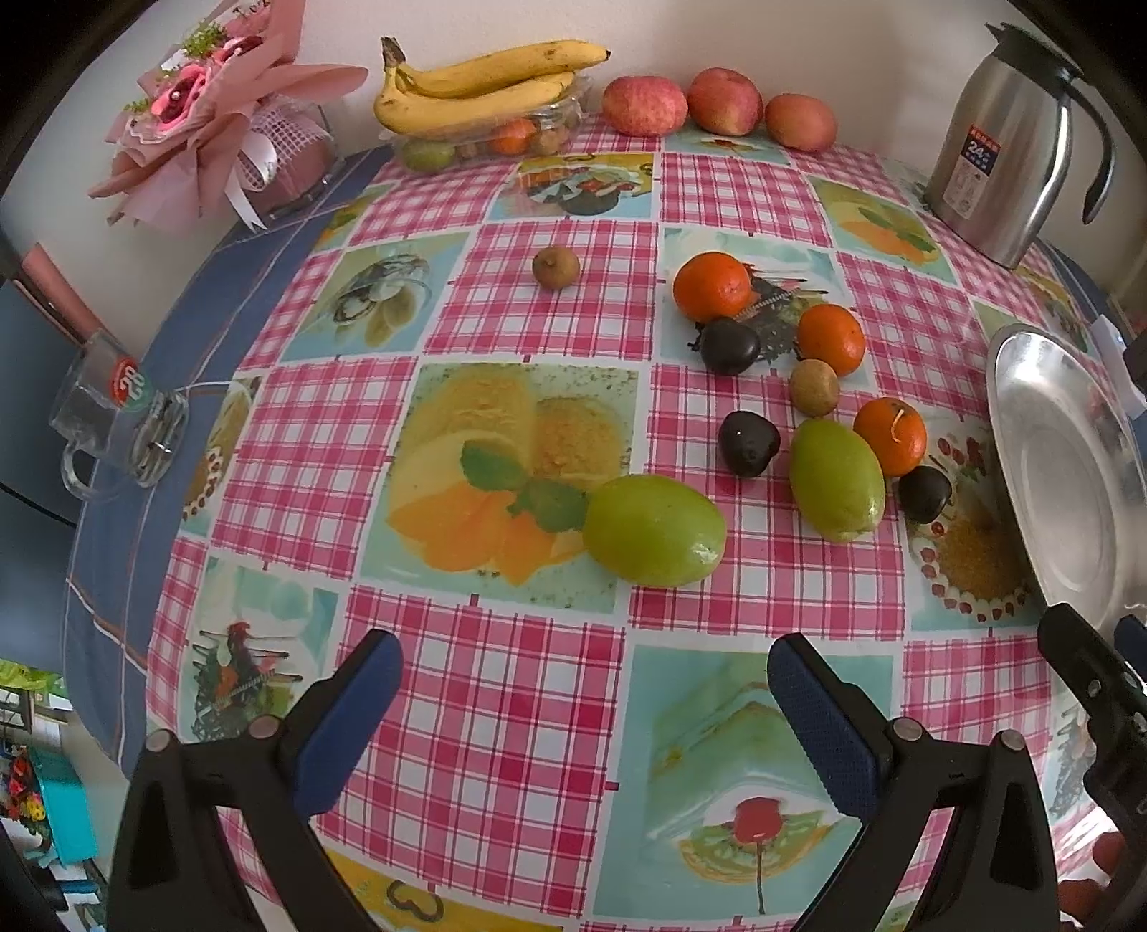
**The green fruit at pixel (654, 532) — how wide is it in reality?**
1.9 in

**What depth does the camera see the orange at pixel (890, 425) at?**
5.8 in

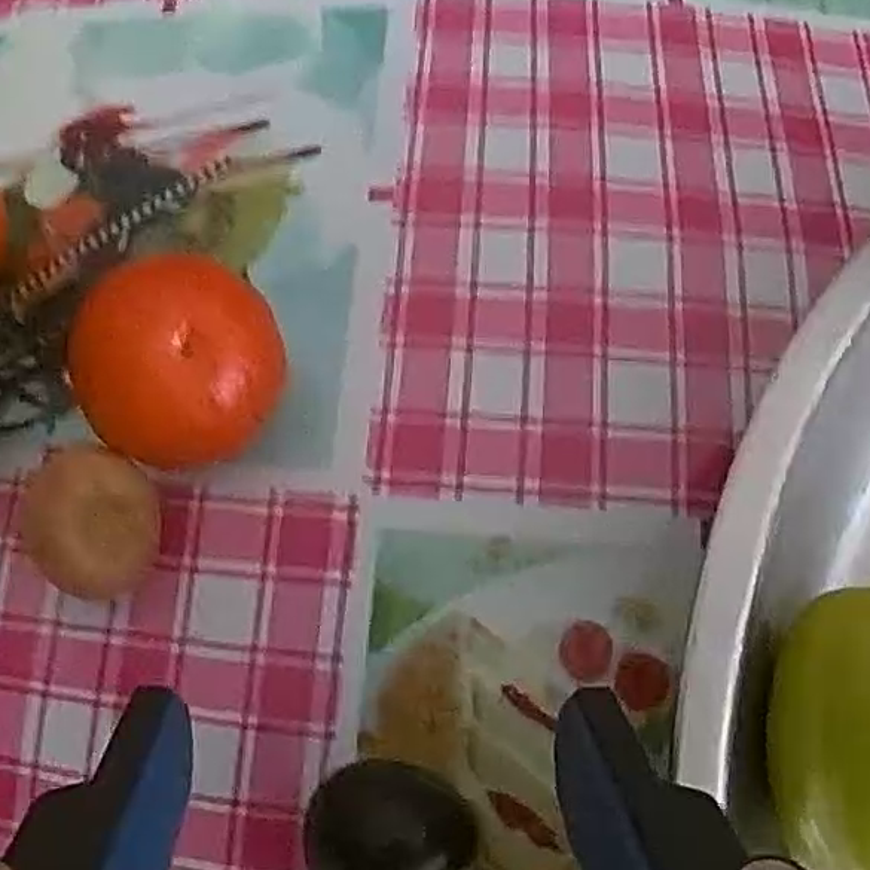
**The small orange at pixel (174, 357) — how wide is it in reality?**
1.4 in

**What depth does the camera see the small orange at pixel (174, 357) at?**
5.5 in

